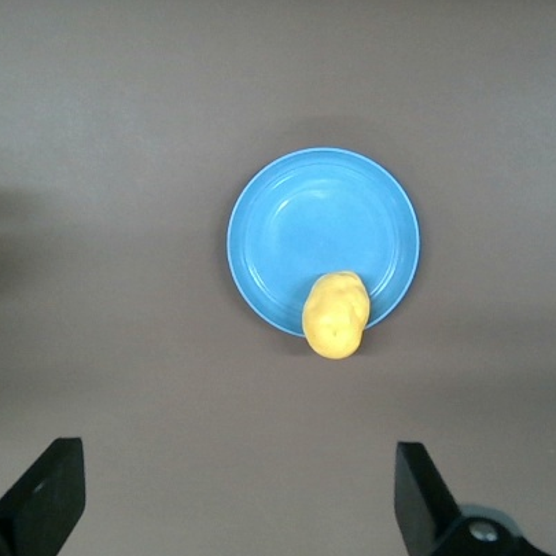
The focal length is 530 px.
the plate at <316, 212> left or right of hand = Right.
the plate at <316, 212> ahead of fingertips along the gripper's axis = 16 inches.
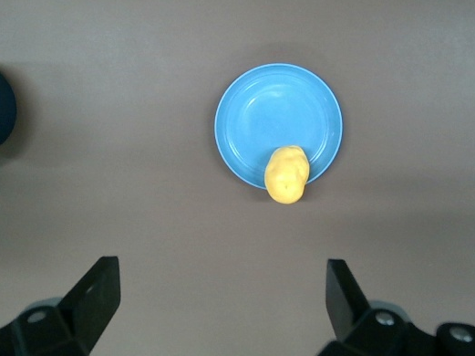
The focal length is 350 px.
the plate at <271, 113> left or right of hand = Right.
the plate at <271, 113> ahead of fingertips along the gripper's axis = 16 inches.
